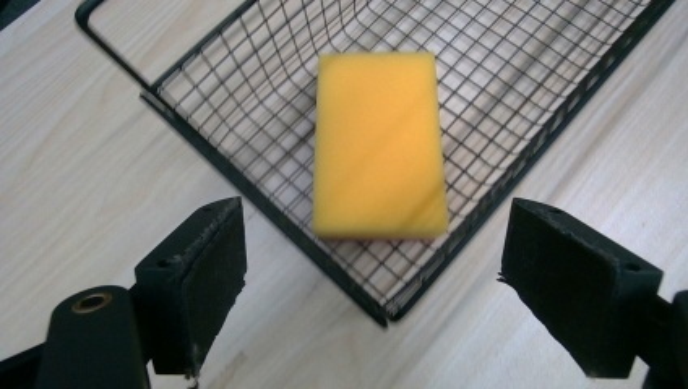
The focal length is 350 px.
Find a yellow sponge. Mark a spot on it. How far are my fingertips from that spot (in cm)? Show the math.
Where the fingertips would meet: pixel (374, 218), depth ≈ 11.4 cm
Yellow sponge: pixel (377, 145), depth ≈ 18.8 cm
Forward = object depth - fingertip depth = 18.8 - 11.4 = 7.4 cm
Right of the fingertips ≈ 0.8 cm
Down from the fingertips ≈ -3.4 cm
Total distance = sqrt(forward^2 + right^2 + down^2) = sqrt(7.4^2 + 0.8^2 + (-3.4)^2) = 8.2 cm
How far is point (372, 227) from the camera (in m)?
0.176
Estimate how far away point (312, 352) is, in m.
0.197
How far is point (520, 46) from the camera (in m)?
0.235
